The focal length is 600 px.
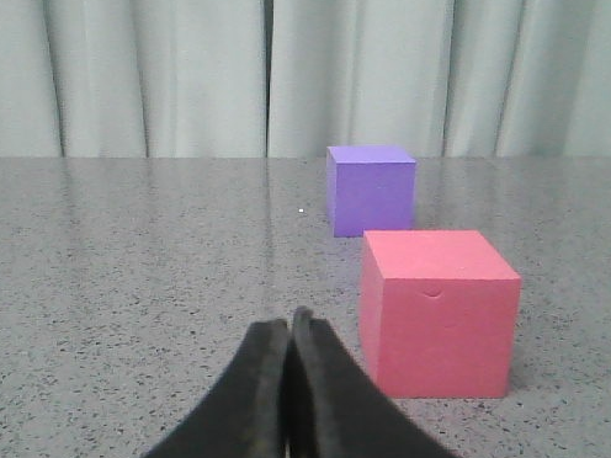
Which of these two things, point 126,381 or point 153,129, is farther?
point 153,129

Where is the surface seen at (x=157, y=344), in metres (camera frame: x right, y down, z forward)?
(-0.079, 0.061, 0.321)

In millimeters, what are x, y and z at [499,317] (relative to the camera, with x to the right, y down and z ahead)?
(84, 38, 267)

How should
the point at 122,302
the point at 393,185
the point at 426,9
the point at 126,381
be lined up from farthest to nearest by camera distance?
the point at 426,9 → the point at 393,185 → the point at 122,302 → the point at 126,381

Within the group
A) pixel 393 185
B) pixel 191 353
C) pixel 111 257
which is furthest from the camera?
pixel 393 185

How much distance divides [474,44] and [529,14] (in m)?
0.064

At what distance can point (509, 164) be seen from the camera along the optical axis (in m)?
0.704

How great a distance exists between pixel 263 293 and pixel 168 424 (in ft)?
0.430

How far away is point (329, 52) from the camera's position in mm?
708

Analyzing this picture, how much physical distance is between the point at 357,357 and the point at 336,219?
0.174 metres

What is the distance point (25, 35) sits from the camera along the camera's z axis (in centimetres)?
66.2

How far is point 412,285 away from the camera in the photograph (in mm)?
262

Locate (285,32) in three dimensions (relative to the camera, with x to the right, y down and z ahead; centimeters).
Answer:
(-2.3, -22.3, 68.2)

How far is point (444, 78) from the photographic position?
700 millimetres

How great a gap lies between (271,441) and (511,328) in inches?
8.38

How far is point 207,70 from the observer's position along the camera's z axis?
698mm

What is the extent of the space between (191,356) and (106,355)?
44 mm

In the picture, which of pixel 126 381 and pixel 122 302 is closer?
pixel 126 381

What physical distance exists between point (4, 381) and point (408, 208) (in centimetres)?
30.2

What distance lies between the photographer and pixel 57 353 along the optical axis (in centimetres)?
31.0

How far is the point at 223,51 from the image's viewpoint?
2.267ft

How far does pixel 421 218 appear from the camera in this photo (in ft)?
1.708

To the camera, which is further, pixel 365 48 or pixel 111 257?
pixel 365 48
